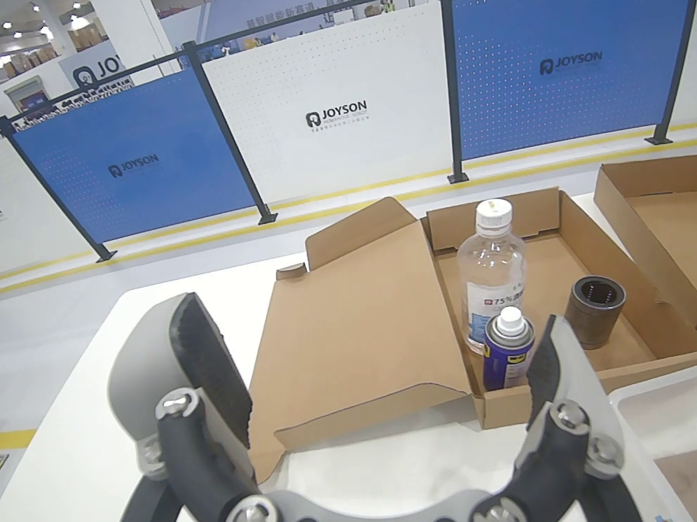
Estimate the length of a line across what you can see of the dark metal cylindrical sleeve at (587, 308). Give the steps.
Real size ≈ 5.0 cm
Edge pixels: (568, 300), (615, 321)
Apparent size = √((615 − 568)² + (321 − 300)²) = 51 px
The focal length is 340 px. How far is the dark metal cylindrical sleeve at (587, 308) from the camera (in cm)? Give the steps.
Depth = focal length × real size ÷ apparent size = 340 × 5.0 ÷ 51 = 33.3 cm
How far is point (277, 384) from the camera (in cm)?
41.9
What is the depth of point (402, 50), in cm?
192.2
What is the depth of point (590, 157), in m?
2.213
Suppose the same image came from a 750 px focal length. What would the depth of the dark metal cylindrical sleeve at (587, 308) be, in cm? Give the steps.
Depth = focal length × real size ÷ apparent size = 750 × 5.0 ÷ 51 = 73.5 cm
